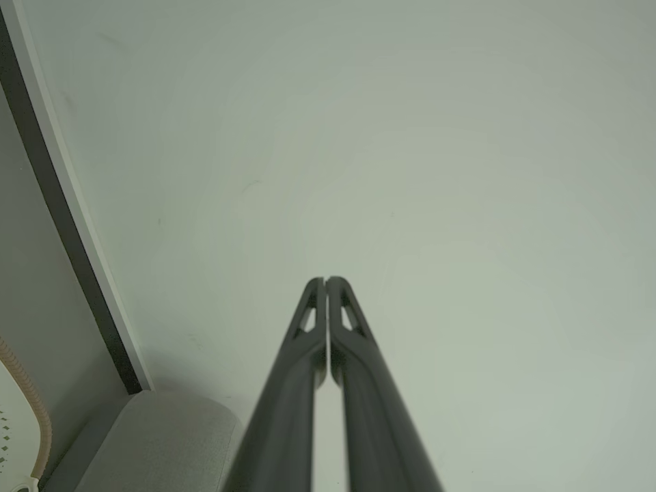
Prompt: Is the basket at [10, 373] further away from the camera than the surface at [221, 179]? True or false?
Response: false

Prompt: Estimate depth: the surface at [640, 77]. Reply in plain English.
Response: The distance from the camera to the surface at [640, 77] is 48.5 centimeters.

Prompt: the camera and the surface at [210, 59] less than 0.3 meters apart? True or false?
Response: false

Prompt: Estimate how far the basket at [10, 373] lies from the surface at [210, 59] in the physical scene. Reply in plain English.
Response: The distance separating the surface at [210, 59] and the basket at [10, 373] is roughly 47.8 centimeters.

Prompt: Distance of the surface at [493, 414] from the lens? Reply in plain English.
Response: The camera sees the surface at [493, 414] at a depth of 84.9 centimeters.

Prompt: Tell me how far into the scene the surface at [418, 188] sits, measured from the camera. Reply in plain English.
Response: From the viewpoint of this photo, the surface at [418, 188] is 57.4 centimeters away.

